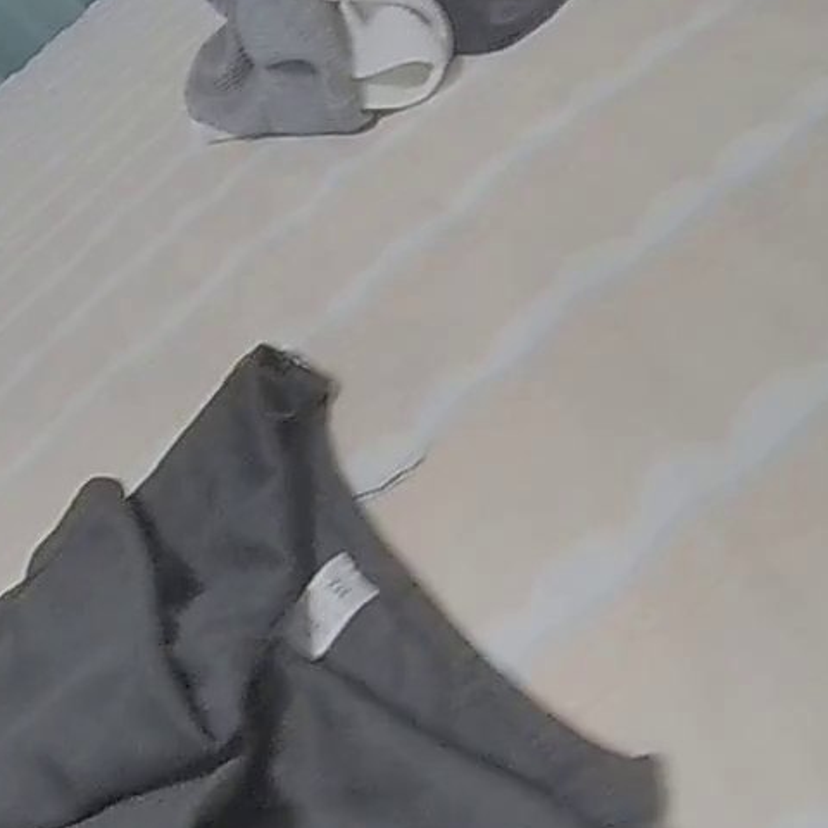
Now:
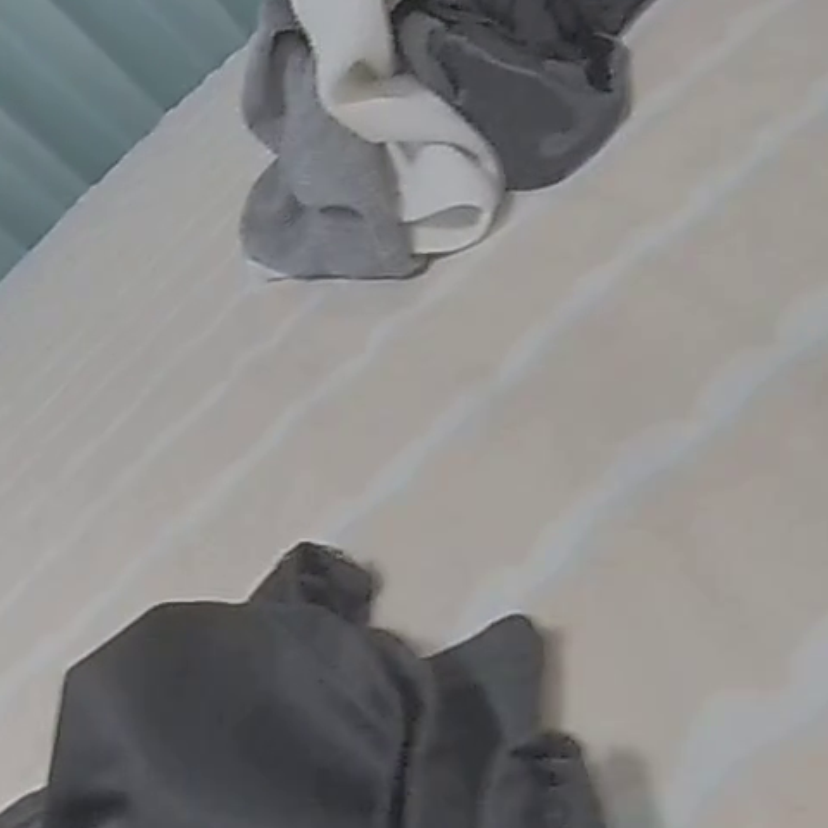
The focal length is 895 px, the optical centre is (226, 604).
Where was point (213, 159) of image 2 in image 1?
[147, 44]
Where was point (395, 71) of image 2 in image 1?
out of view
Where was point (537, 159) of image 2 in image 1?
[485, 25]
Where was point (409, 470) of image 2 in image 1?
[362, 291]
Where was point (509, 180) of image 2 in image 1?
[458, 44]
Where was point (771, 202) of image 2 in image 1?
[710, 61]
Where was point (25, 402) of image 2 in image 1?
out of view
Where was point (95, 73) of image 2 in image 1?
out of view
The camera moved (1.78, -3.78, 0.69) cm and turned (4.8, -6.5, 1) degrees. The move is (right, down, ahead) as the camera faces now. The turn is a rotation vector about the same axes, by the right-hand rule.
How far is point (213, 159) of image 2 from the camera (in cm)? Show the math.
Match in image 1: (147, 44)
Lens distortion: too large to triangulate
Depth by eye ~ 75.9 cm
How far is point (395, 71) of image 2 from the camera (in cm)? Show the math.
Match in image 1: out of view, so can't triangulate
Depth by eye ~ 34.1 cm
